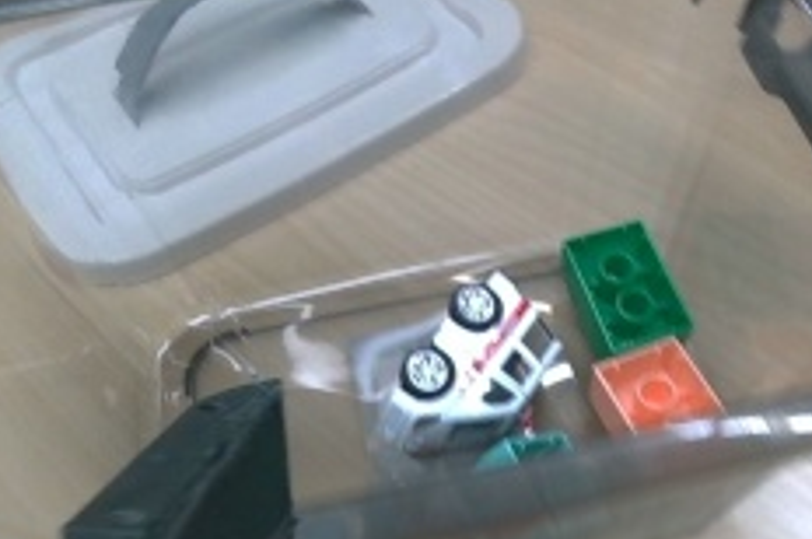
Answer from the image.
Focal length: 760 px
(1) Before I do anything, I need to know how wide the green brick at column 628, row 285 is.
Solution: 3.5 cm.
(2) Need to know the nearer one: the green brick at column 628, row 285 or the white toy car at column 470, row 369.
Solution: The white toy car.
